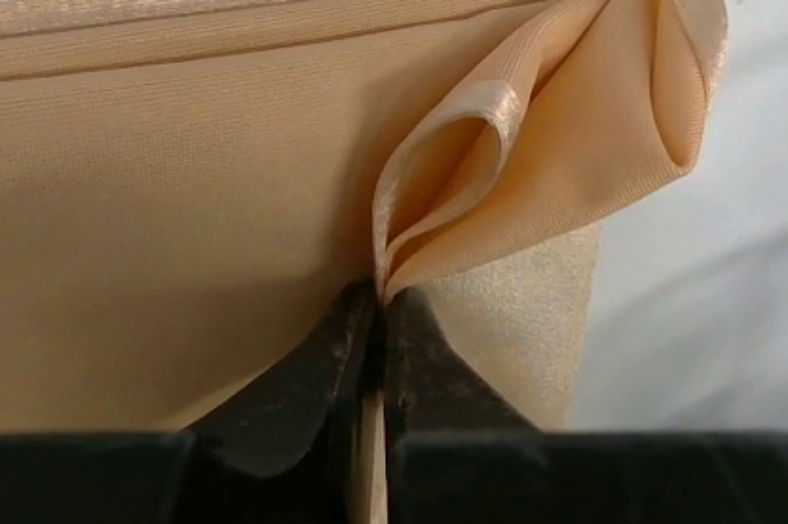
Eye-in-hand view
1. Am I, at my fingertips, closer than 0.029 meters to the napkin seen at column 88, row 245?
nope
